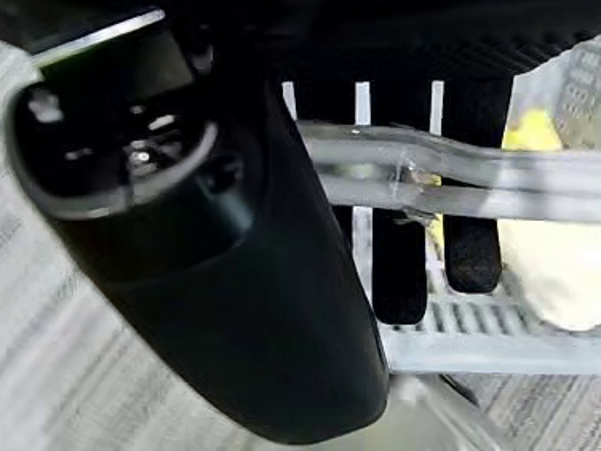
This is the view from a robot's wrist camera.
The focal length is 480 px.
[INFO] viewer distance to point (205, 122): 6 cm
[INFO] camera-to-point (513, 55) distance: 7 cm
[INFO] more remote of point (272, 275) and point (350, 133): Point (350, 133)
[INFO] point (545, 210) depth from viewpoint: 10 cm
